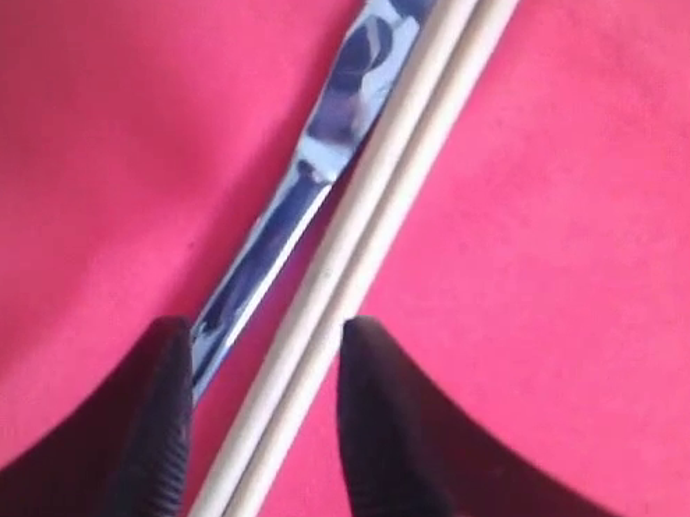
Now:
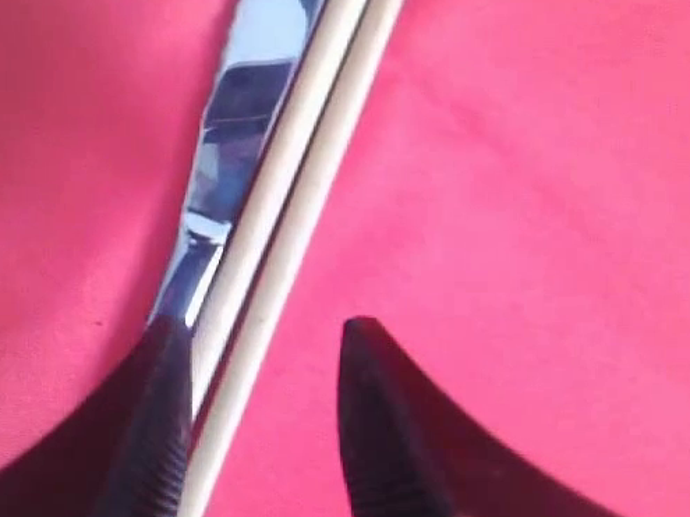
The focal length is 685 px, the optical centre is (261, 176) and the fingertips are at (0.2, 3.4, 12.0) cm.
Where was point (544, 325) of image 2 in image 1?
[669, 284]
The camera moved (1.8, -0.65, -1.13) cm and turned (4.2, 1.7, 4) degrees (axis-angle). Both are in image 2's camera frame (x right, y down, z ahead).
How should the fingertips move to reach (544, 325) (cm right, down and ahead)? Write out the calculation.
In image 1: (669, 284)
Lens distortion: small
With the camera's turn undone = (669, 284) rotated by (-4.2, -1.7, -4) degrees = (655, 306)
Shift in x = 655 - 544 = 111 px
Pixels from centre = 655 - 261 = 394 px
Depth = (focal length * move right - pixels from centre * move ahead) / shift = (685 * 1.8 - 394 * (-1.13)) / 111 = (1233 - (-445.22)) / 111 = 1678.22 / 111 = 15.1 cm
Right of the camera = (x - centre x) * depth / focal length = (544 - 261) * 15.1 / 685 = 6.2 cm
Down from the camera = (y - centre y) * depth / focal length = (325 - 176) * 15.1 / 685 = 3.3 cm
Offset = (right, down, depth) - fingertips = (6.2, 3.3, 15.1) - (0.2, 3.4, 12.0) = (6.0, -0.1, 3.1) cm
Is that point where the fingertips would close? no
